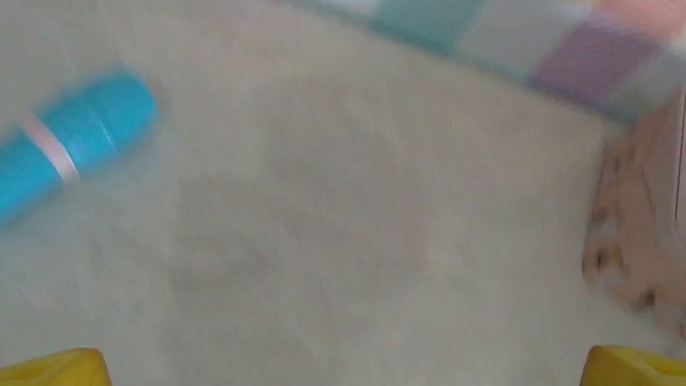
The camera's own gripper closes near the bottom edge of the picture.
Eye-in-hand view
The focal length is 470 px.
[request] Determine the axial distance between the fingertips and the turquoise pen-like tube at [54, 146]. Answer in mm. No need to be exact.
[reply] It's 171 mm.
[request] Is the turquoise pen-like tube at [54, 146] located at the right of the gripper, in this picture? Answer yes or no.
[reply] no
